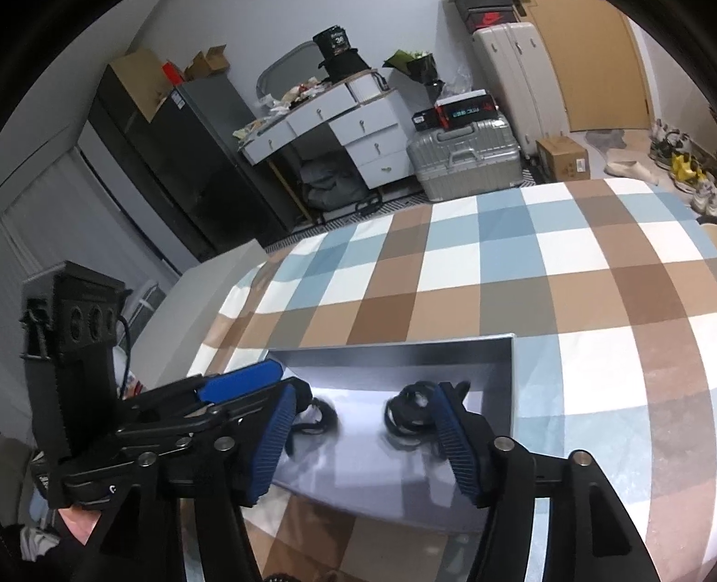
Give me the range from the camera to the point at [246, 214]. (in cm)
191.1 cm
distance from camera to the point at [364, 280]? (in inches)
13.1 in
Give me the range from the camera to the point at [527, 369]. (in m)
0.165 m
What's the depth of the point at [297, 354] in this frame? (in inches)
7.9 in
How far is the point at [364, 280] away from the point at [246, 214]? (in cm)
186.2 cm
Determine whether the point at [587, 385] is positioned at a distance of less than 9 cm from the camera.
no
